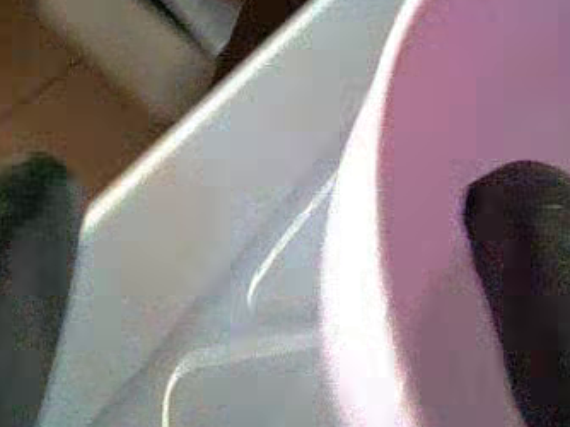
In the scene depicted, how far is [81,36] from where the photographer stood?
0.888 metres

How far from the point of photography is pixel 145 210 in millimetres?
127

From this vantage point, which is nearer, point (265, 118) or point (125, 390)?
point (125, 390)

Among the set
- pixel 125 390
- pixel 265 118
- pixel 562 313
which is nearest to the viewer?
pixel 562 313

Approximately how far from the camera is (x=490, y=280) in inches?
3.70

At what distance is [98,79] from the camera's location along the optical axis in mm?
906

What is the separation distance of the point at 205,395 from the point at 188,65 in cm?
69.7

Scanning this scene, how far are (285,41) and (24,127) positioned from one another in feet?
2.536

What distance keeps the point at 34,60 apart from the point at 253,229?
85.0 cm

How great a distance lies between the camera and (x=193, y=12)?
71.4cm

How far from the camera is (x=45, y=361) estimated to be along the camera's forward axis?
3.20 inches

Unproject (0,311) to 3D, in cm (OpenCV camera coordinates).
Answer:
(-2.8, 1.0, 6.7)

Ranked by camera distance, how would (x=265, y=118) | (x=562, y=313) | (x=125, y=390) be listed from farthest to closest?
(x=265, y=118), (x=125, y=390), (x=562, y=313)

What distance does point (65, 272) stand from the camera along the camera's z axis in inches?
3.55

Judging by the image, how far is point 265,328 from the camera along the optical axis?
0.411 feet

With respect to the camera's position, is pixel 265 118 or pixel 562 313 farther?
pixel 265 118

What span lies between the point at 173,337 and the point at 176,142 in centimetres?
3.9

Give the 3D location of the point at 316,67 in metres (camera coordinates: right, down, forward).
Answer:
(0.007, -0.034, 0.157)

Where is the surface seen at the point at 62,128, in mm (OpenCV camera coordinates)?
(-288, -110, 865)

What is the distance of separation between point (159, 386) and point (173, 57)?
70.5 cm

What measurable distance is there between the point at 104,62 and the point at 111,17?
11.5cm

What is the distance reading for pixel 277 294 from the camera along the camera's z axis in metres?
0.129
